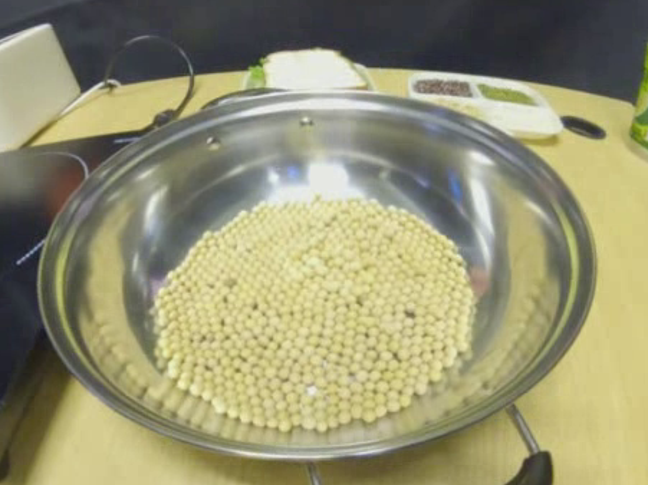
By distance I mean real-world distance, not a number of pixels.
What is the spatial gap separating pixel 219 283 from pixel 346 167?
0.432 feet

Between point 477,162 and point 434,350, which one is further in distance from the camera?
point 477,162

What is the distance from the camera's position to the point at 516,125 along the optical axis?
0.429m

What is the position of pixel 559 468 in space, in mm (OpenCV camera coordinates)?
(123, 116, 180)

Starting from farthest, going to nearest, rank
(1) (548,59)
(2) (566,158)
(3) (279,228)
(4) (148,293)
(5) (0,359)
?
(1) (548,59) → (2) (566,158) → (3) (279,228) → (4) (148,293) → (5) (0,359)

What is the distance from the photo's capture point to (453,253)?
276 millimetres

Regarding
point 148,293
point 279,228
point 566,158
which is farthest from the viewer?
point 566,158

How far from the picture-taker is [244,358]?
22.5 cm

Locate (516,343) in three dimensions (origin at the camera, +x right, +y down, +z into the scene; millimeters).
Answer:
(93, 50, 202)

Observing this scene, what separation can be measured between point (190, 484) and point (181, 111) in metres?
0.472

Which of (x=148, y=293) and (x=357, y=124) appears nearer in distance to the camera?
(x=148, y=293)

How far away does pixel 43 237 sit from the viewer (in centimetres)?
26.7

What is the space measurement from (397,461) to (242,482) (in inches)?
2.99

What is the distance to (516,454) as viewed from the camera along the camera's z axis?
0.191 metres

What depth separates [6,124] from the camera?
0.457m

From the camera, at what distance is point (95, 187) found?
10.31 inches

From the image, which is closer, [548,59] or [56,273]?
[56,273]

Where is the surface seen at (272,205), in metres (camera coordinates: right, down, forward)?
(-0.035, -0.029, 0.317)

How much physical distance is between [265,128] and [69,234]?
0.160m

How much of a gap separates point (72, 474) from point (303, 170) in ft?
0.874

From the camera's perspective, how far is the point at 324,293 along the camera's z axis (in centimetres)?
25.7

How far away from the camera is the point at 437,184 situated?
11.87 inches

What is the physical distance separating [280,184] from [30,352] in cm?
20.5
